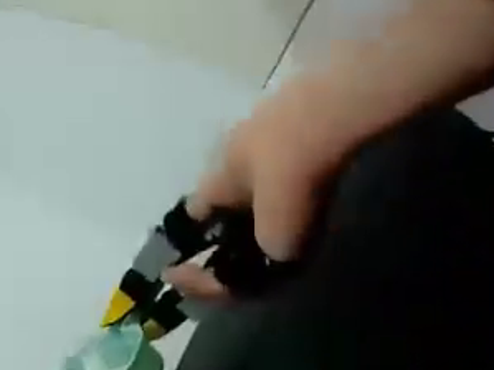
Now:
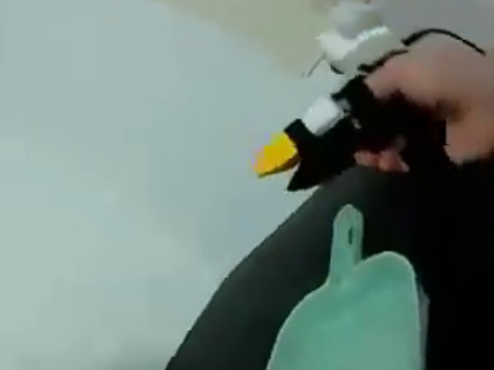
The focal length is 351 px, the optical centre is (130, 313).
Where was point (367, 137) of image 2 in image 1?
moved
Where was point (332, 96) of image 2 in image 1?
moved
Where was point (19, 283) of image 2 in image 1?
[19, 332]
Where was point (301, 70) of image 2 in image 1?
[259, 81]
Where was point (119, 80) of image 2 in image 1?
[89, 122]
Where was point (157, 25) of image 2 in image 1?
[117, 63]
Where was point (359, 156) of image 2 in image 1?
moved
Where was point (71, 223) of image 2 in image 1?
[63, 268]
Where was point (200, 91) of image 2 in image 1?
[167, 122]
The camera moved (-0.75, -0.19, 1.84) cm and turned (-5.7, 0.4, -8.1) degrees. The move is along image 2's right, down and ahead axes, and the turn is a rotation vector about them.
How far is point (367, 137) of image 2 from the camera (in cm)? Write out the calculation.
Match in image 1: it moved, so can't triangulate
Depth by eye ≈ 20.3 cm
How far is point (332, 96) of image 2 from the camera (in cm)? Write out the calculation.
Match in image 1: it moved, so can't triangulate
Depth by eye ≈ 19.5 cm
